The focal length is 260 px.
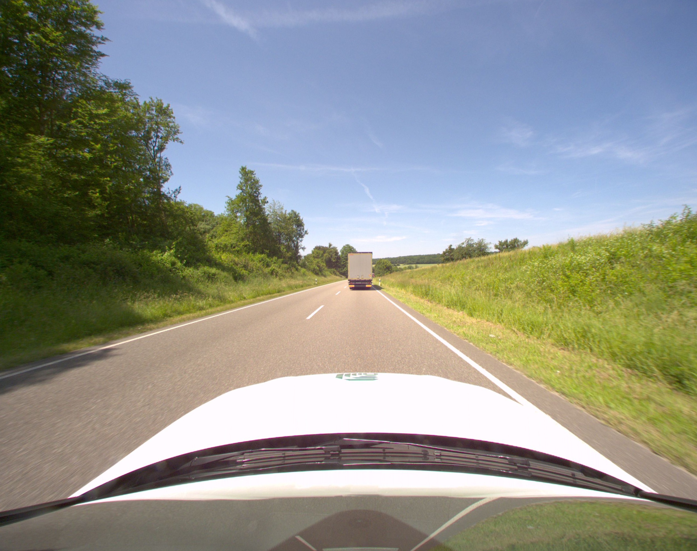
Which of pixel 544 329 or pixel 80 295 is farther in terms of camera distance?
pixel 80 295

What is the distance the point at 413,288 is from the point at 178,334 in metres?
16.0

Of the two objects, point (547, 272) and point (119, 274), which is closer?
point (547, 272)

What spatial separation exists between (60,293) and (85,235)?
1298cm

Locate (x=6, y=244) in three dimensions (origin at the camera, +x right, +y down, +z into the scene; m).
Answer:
(-16.21, -1.37, 12.16)

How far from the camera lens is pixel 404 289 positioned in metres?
24.2

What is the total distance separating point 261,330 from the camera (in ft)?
23.9

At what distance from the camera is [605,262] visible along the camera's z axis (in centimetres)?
955

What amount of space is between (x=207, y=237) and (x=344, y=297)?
906 inches

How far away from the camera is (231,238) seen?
4296 cm

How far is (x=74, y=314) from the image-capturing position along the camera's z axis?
8.72 m

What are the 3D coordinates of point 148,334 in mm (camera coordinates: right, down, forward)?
(-5441, 1592, 6924)

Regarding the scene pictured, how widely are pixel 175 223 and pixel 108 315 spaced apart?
27030mm

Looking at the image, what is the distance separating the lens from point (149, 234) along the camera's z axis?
926 inches

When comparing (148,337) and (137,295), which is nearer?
(148,337)

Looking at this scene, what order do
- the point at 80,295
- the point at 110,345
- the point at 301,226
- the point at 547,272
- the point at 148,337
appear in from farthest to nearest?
the point at 301,226, the point at 80,295, the point at 547,272, the point at 148,337, the point at 110,345

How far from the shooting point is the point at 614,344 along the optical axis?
445 cm

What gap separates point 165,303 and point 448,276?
21609 millimetres

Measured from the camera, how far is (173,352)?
5334mm

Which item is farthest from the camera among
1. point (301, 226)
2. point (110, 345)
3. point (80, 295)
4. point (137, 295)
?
point (301, 226)

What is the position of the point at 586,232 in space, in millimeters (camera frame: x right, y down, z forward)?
(14650, -2580, 16382)

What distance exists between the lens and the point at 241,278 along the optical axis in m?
25.9

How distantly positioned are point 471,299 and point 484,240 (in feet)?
234
